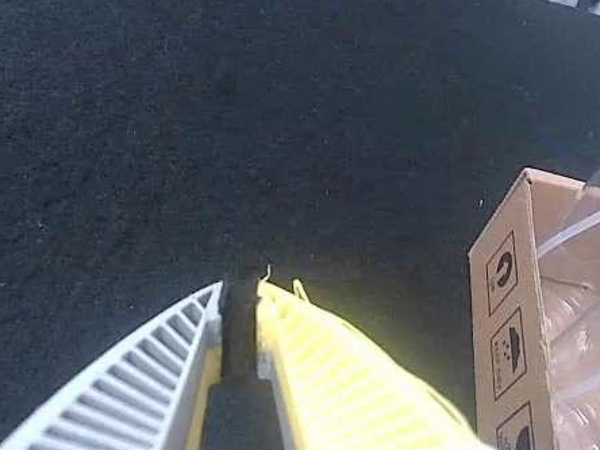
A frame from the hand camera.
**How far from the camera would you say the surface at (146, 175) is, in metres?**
0.259 m

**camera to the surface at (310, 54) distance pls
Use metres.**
0.331 m

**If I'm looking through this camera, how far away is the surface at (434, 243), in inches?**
10.7 in

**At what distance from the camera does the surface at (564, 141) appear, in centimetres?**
33.3 cm

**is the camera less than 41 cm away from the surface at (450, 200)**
Yep

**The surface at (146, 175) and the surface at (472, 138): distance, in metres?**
0.168 m

